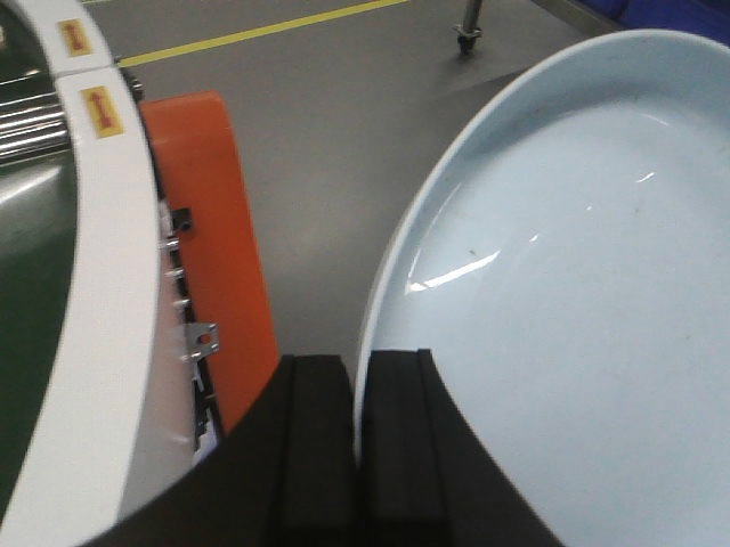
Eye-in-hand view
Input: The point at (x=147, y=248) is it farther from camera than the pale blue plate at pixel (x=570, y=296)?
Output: yep
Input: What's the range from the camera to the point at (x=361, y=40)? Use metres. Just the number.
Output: 2.33
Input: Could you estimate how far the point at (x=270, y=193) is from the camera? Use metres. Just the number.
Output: 1.67
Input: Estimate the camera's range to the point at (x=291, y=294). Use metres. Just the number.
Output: 1.42
